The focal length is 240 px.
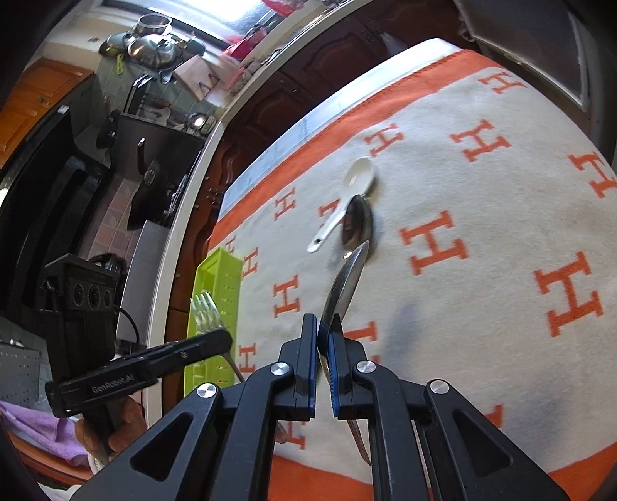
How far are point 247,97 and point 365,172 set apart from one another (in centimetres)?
86.7

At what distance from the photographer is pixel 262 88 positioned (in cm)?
73.5

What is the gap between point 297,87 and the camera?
0.747 meters

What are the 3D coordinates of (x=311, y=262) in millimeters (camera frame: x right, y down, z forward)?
(-10, -3, 267)

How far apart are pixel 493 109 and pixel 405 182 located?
0.436 ft

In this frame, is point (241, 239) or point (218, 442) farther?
point (241, 239)

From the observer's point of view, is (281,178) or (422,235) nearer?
(422,235)

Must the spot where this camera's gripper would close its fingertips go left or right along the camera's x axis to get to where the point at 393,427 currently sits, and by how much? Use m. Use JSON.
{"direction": "right", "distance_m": 0.020}

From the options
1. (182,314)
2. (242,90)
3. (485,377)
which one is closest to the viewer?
(485,377)

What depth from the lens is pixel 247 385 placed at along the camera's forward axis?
0.073 meters

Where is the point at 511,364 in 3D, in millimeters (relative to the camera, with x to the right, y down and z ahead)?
(121, 63, 102)

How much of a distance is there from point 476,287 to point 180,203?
0.822m

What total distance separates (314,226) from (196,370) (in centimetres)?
32.9

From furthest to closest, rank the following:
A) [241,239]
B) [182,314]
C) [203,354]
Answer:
1. [182,314]
2. [241,239]
3. [203,354]

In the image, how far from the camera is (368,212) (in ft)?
0.660

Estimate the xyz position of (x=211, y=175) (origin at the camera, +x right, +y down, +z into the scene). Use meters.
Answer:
(-0.391, -0.323, 0.752)

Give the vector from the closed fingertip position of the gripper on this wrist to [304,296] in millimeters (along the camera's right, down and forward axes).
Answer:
(-17, -2, 127)

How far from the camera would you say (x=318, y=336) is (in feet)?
0.393

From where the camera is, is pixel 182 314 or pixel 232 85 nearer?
pixel 182 314

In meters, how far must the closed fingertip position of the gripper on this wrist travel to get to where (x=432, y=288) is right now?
0.091

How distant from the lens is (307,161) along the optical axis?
349 mm

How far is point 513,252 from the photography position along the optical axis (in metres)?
0.123

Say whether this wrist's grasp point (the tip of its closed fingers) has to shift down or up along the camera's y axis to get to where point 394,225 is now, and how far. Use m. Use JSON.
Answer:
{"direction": "up", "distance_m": 0.072}

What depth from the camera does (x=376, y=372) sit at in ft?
0.261

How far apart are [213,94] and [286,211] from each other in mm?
1136

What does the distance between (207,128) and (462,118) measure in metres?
1.160

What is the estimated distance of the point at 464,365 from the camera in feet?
0.413
